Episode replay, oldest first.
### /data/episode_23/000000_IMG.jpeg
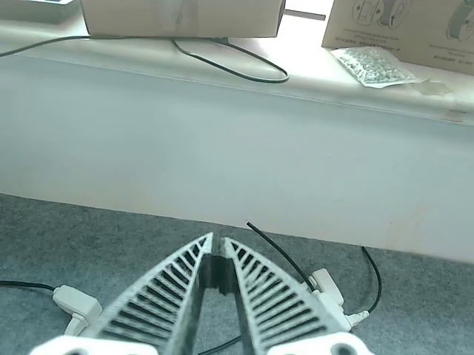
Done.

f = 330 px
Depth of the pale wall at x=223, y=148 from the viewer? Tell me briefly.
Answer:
I'd estimate 0.410m.
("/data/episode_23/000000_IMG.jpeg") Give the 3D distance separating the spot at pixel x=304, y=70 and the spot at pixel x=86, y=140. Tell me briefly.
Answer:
0.283m
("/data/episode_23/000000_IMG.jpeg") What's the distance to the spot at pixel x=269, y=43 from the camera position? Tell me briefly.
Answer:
It's about 0.349m away.
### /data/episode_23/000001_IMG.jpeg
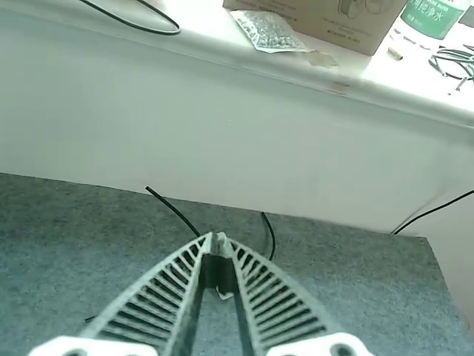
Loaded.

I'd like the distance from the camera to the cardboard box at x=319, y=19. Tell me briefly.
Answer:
Its depth is about 0.362m.
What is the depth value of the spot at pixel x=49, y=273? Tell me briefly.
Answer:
I'd say 0.382m.
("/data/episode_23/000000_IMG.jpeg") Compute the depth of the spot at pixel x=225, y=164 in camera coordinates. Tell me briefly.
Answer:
Roughly 0.428m.
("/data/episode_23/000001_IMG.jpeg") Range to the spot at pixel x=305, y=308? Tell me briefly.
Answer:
The depth is 0.093m.
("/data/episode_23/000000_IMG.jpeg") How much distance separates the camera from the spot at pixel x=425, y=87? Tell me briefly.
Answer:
The spot at pixel x=425, y=87 sits about 0.314m away.
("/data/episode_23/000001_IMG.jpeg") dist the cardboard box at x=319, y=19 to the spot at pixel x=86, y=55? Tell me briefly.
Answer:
About 0.245m, straight-line.
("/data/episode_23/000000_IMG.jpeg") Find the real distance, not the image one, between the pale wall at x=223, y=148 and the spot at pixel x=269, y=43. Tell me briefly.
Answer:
It comes to 0.131m.
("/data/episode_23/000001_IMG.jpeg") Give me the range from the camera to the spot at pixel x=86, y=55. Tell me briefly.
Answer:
Close to 0.337m.
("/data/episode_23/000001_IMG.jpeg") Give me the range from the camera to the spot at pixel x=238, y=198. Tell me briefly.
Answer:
About 0.514m from the camera.
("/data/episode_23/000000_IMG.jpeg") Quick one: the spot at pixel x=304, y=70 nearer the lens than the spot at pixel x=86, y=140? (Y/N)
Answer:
Y.
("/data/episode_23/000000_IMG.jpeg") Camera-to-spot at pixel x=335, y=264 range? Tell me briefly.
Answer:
I'd say 0.481m.
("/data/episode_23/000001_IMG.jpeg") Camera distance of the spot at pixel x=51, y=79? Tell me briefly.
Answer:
It's roughly 0.355m from the lens.
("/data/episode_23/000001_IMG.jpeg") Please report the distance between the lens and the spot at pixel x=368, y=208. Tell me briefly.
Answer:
It's about 0.550m away.
